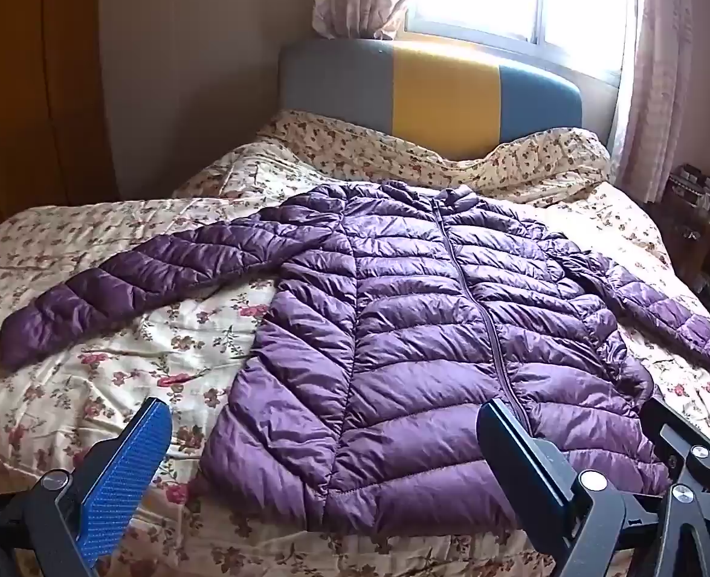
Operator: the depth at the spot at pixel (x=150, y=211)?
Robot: 0.596 metres
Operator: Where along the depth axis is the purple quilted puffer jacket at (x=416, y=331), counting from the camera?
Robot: 0.359 metres
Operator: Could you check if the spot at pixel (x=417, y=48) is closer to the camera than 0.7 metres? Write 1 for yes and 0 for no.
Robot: 0
